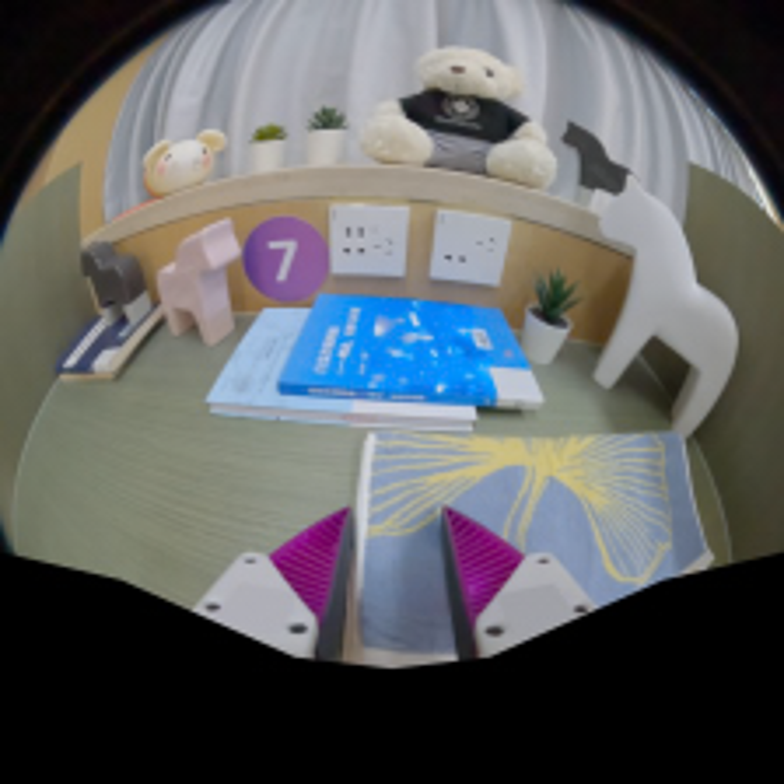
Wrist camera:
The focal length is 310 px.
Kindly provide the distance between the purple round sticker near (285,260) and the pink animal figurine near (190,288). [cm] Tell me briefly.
My estimate is 12.4 centimetres.
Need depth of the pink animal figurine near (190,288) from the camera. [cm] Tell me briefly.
Somewhere near 28.4 centimetres.
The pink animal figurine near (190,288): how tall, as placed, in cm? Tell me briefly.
It stands 14.1 centimetres high.
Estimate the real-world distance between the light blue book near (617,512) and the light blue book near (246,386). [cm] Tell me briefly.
Approximately 34.6 centimetres.
